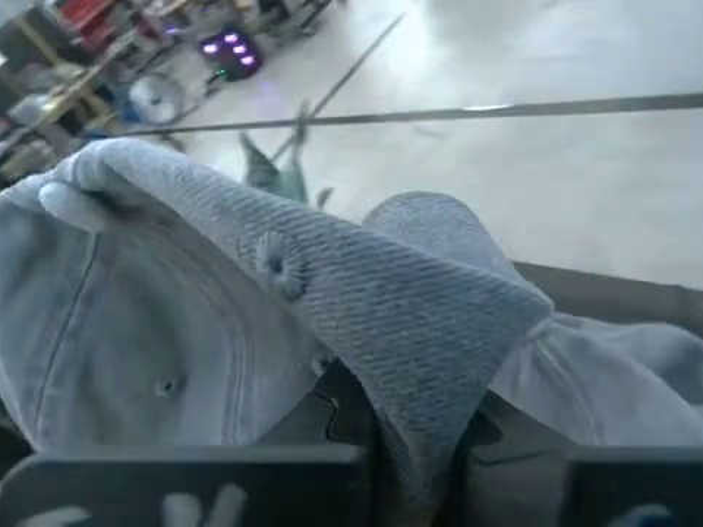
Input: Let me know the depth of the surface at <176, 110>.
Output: approximately 444.8 centimetres
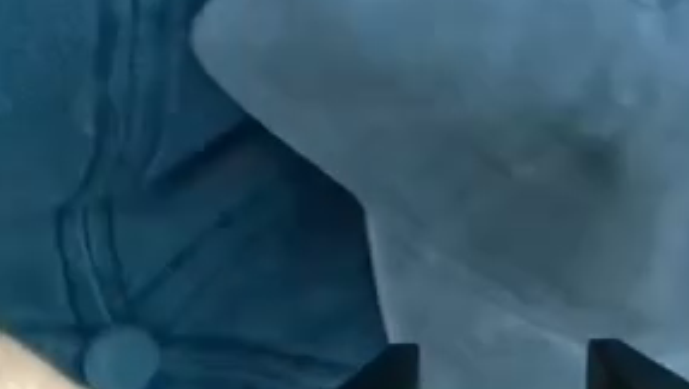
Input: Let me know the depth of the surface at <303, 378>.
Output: approximately 16.1 centimetres
